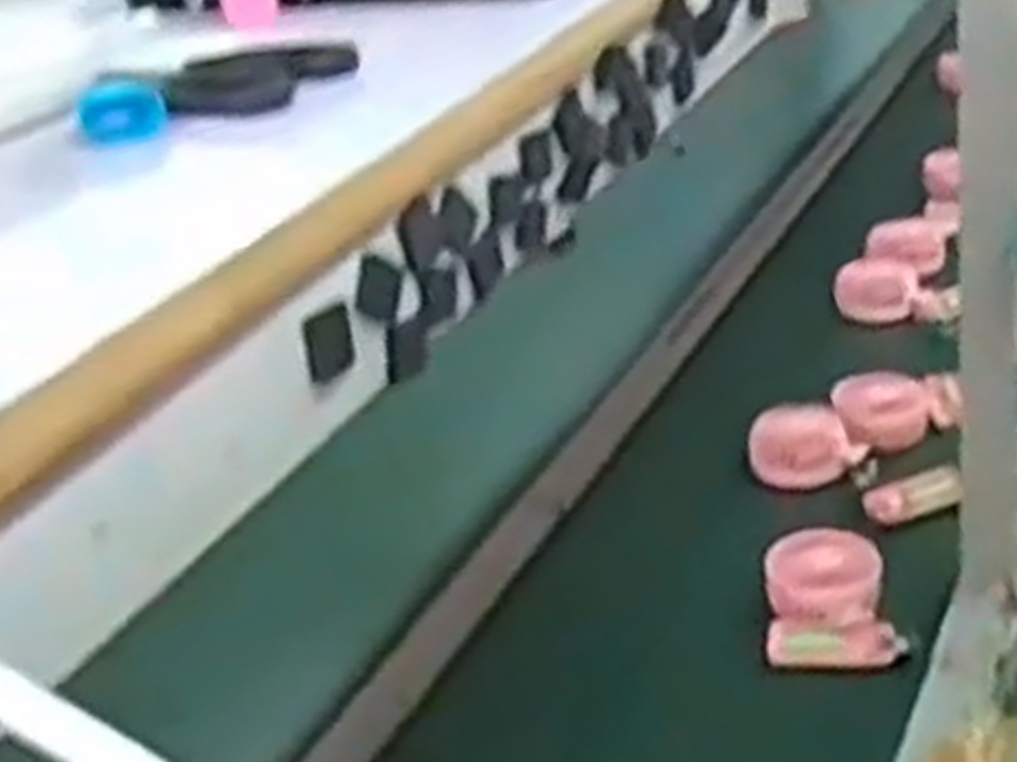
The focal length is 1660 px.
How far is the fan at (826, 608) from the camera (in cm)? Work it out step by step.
Opposite edges: (765, 643), (908, 643)
Physical size ≈ 11.2 cm
Size in the image = 908 − 765 = 143 px
Distance = focal length × physical size ÷ size in the image = 1660 × 11.2 ÷ 143 = 130.0 cm
